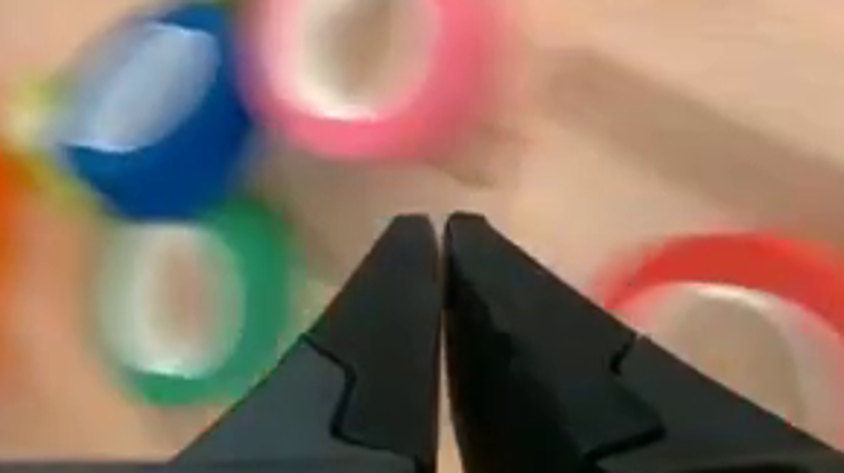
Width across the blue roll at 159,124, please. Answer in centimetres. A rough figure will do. 5 cm
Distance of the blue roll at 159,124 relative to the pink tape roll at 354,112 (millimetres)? 51 mm
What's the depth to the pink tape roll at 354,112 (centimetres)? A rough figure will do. 25 cm
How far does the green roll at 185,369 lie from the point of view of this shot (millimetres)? 259 mm
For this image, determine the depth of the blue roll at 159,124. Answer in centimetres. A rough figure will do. 25 cm
